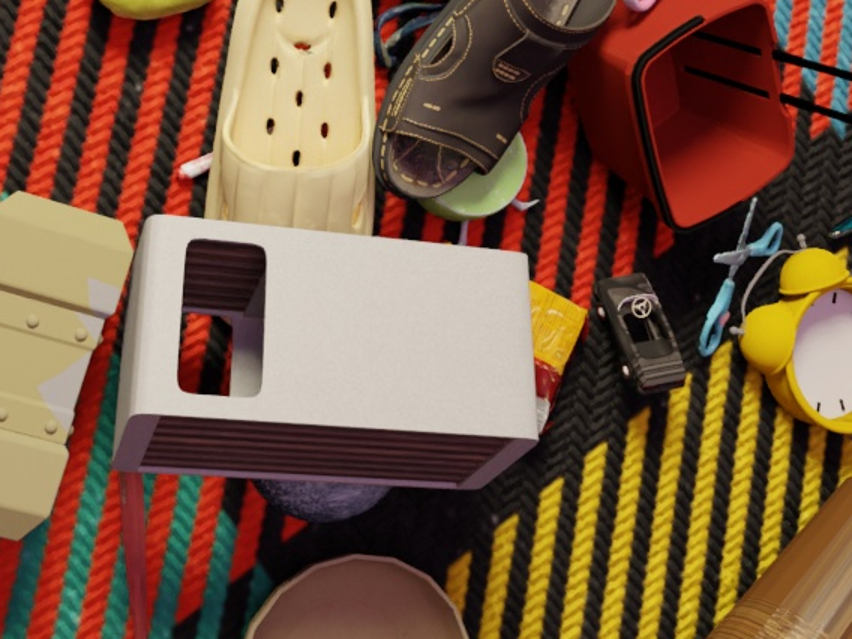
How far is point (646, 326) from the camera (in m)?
0.952
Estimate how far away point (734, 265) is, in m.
0.989
